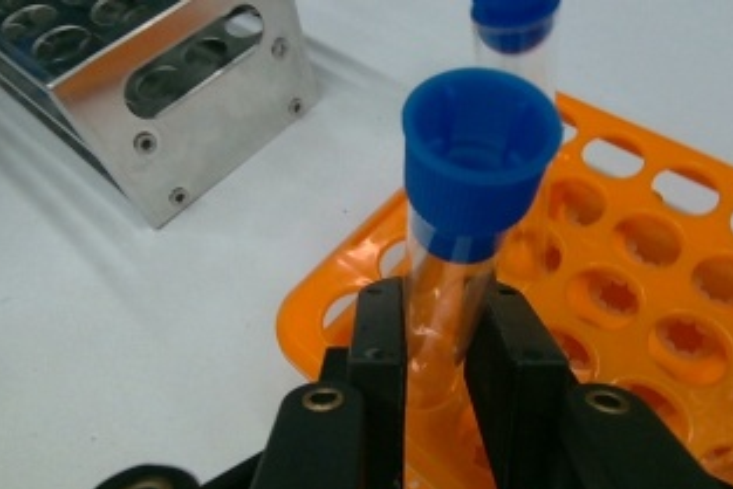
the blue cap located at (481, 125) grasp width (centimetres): 1.4
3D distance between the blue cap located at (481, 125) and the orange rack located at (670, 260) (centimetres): 10.2
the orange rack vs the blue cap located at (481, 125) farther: orange rack
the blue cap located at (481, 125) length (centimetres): 2.1
